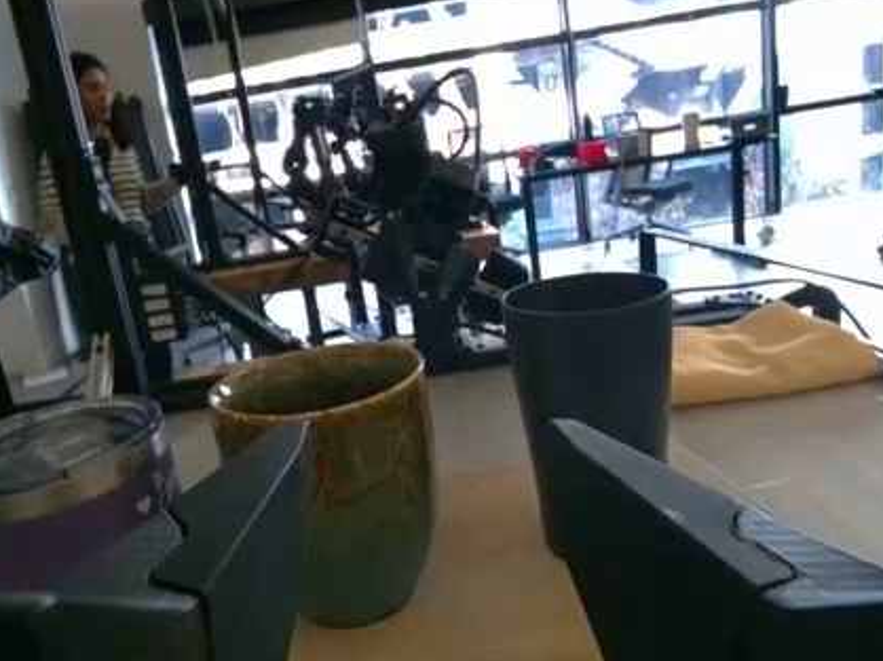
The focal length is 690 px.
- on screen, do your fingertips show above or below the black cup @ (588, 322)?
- below
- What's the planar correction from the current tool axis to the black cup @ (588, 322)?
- 7.8 cm right; 4.4 cm down
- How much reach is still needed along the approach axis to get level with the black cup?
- ~18.4 cm
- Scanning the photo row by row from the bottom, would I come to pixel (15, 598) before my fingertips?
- yes
